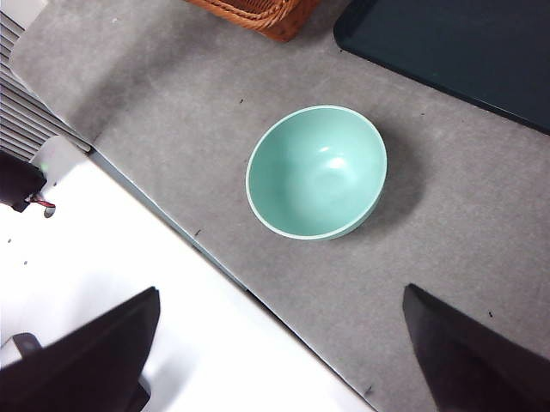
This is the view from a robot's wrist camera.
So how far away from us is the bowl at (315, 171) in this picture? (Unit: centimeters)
Roughly 37.0 centimeters from the viewpoint.
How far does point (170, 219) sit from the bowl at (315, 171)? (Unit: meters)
Approximately 0.172 meters.
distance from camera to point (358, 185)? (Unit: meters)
0.350 meters, roughly.
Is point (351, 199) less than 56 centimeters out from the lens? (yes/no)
Yes
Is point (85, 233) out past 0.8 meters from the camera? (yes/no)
No
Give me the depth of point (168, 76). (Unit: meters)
About 0.500 meters from the camera.
